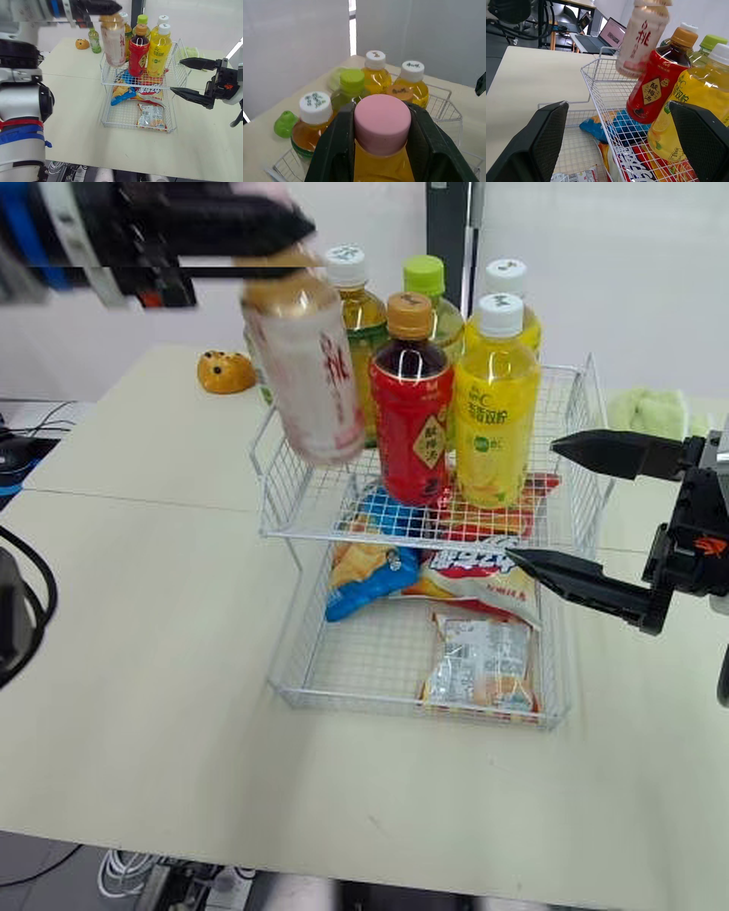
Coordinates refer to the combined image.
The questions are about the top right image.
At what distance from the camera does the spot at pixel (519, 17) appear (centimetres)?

23.1

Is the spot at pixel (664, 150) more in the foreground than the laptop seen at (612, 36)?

yep

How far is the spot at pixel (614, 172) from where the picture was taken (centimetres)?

26.3

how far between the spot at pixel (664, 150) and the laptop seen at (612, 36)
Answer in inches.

46.5

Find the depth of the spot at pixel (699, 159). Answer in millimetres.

72

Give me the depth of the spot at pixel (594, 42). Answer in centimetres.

127.7

